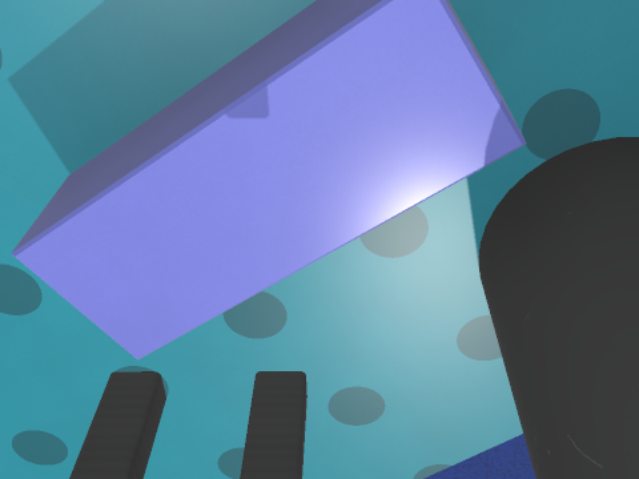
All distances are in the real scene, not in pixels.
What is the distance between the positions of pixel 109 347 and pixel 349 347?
0.277 feet

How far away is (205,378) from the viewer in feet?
0.785

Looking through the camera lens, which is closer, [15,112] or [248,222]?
[248,222]

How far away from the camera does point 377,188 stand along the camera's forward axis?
0.145m

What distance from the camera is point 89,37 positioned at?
0.170 meters

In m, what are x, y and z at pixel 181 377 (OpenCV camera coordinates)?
(-0.050, 0.050, 0.239)

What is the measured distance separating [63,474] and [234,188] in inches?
7.42

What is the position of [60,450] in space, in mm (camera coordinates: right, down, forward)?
(-103, 84, 265)

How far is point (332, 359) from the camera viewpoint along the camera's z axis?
0.761ft

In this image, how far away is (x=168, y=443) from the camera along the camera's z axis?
261mm

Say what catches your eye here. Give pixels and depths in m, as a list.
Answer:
- block (270, 166): 0.143 m
- mug (637, 316): 0.127 m

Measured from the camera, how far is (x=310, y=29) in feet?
0.463

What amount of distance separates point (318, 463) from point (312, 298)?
87 millimetres

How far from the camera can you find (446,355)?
229 mm

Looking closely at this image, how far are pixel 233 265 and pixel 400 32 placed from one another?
0.068 metres

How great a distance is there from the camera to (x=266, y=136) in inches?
5.47
